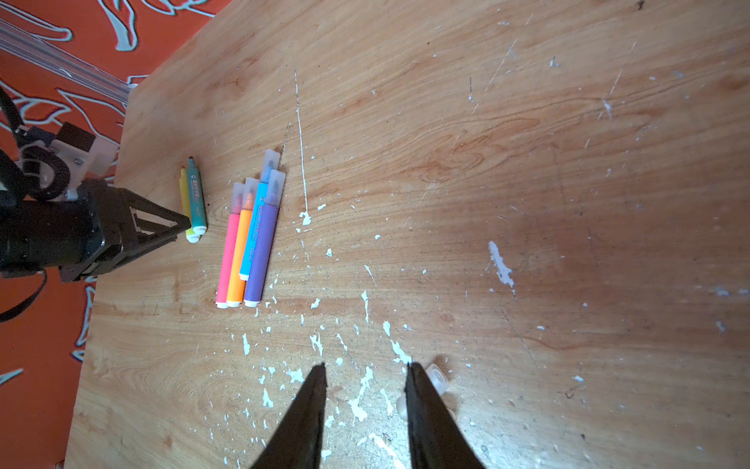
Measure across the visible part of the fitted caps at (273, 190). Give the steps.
Real span ≈ 3.6 cm
Endpoints: (271, 205), (278, 171)
Span in pixels = √((278 − 271)² + (205 − 171)²) = 35 px
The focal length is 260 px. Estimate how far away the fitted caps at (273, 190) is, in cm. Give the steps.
Distance = focal length × real span / span in pixels = 260 × 3.6 / 35 = 26.7 cm
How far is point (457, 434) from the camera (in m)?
0.06
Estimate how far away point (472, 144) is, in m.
0.19
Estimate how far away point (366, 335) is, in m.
0.21
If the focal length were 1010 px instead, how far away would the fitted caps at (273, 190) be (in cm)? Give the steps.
Distance = focal length × real span / span in pixels = 1010 × 3.6 / 35 = 103.9 cm
